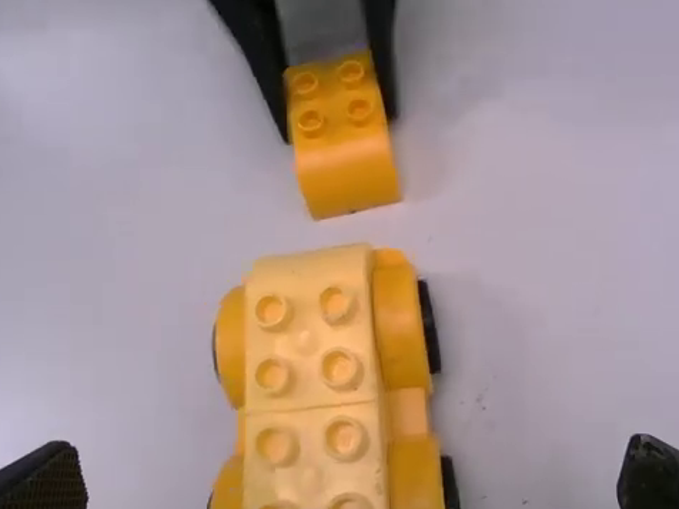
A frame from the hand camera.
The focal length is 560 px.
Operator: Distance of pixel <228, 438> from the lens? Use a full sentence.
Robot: The estimated depth of pixel <228, 438> from the camera is 169 millimetres.
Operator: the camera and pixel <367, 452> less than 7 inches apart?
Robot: yes
